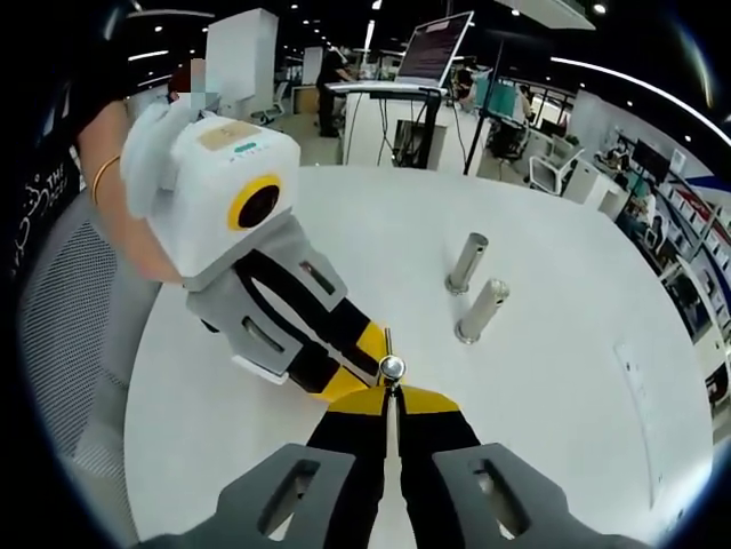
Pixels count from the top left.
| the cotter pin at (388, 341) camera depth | 15cm. |
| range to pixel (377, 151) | 169cm. |
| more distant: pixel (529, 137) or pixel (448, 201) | Pixel (529, 137). |
